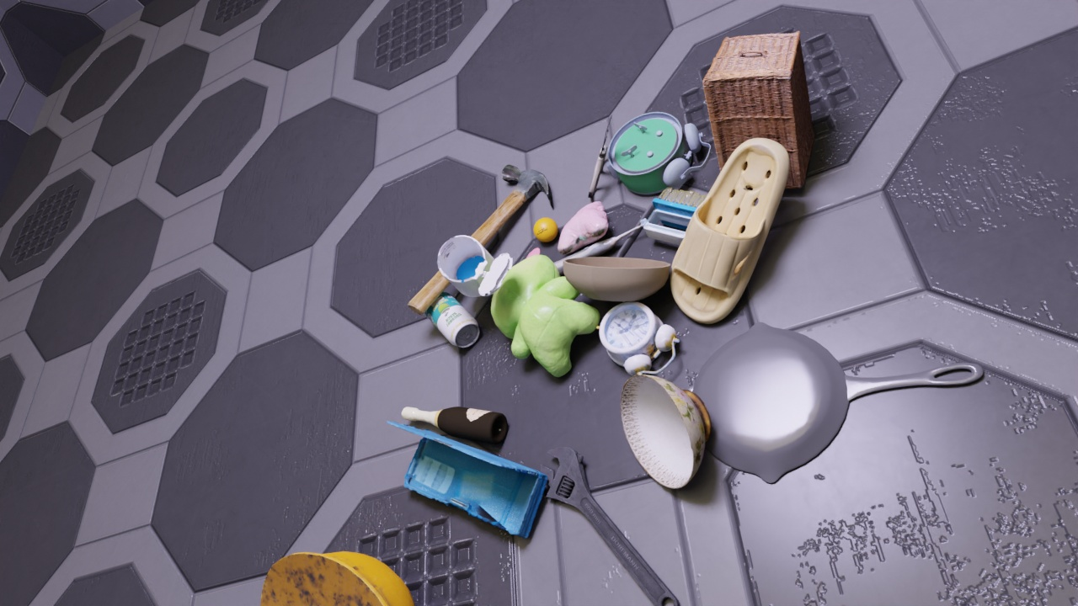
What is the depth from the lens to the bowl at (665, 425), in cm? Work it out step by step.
Opposite edges: (665, 379), (665, 487)
Physical span parallel to the image plane ≈ 13.5 cm
Apparent span = 487 - 379 = 108 px
Focal length ≈ 770 px
Distance = focal length · physical span / apparent span = 770 · 13.5 / 108 = 96.2 cm
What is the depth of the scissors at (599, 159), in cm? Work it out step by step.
Opposite edges: (611, 117), (590, 199)
Physical span parallel to the image plane ≈ 13.4 cm
Apparent span = √((611 - 590)² + (199 - 117)²) = 85 px
Distance = focal length · physical span / apparent span = 770 · 13.4 / 85 = 121.4 cm
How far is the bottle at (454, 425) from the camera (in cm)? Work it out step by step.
Opposite edges: (401, 413), (508, 429)
Physical span parallel to the image plane ≈ 16.4 cm
Apparent span = √((508 - 401)² + (429 - 413)²) = 108 px
Distance = focal length · physical span / apparent span = 770 · 16.4 / 108 = 116.9 cm
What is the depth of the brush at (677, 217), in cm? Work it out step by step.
Opposite edges: (692, 189), (661, 244)
Physical span parallel to the image plane ≈ 9.1 cm
Apparent span = √((692 - 661)² + (244 - 189)²) = 63 px
Distance = focal length · physical span / apparent span = 770 · 9.1 / 63 = 111.2 cm
